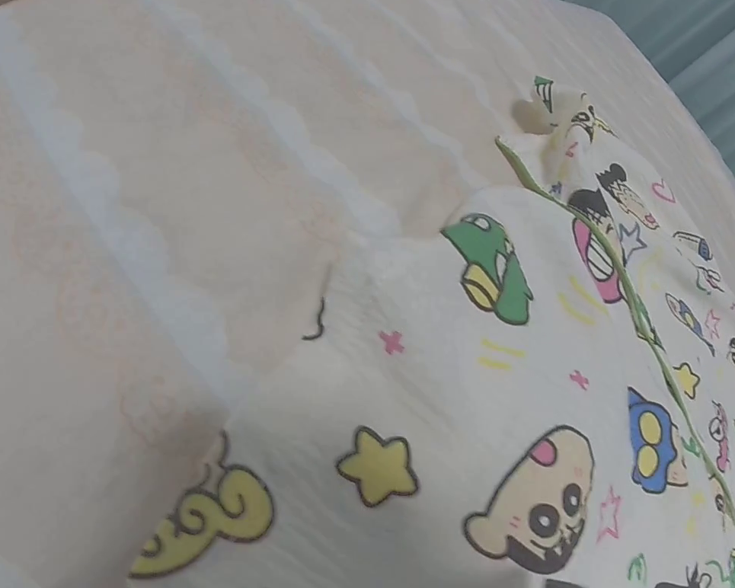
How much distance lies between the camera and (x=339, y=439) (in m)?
0.093

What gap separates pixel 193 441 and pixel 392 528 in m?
0.055

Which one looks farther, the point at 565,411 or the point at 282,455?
the point at 565,411

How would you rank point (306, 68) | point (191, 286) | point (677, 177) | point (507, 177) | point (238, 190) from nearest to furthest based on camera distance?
1. point (191, 286)
2. point (238, 190)
3. point (306, 68)
4. point (507, 177)
5. point (677, 177)

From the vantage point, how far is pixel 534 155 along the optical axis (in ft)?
0.731

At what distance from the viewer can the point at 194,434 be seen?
0.088m

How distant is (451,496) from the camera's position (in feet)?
0.307

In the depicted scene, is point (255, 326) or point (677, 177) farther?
point (677, 177)

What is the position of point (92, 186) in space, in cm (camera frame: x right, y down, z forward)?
(-8.4, -3.7, 11.1)

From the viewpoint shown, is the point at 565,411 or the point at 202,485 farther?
the point at 565,411

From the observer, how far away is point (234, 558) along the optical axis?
0.071m

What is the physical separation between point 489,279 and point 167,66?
6.11 inches

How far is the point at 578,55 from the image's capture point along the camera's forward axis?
0.469 metres

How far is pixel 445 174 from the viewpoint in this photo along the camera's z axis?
187 millimetres

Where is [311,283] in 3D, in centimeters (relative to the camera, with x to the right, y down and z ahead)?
(-1.8, -0.3, 12.6)

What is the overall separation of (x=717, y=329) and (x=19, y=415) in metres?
0.400

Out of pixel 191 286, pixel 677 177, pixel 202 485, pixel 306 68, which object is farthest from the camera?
pixel 677 177

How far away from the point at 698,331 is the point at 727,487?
0.112 m

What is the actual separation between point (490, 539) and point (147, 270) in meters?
0.123

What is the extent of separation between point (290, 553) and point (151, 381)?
55 millimetres

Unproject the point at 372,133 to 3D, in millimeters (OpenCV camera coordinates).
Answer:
(2, -73, 180)

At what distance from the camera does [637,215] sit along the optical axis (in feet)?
0.860

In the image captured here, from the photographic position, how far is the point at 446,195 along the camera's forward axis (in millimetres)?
179
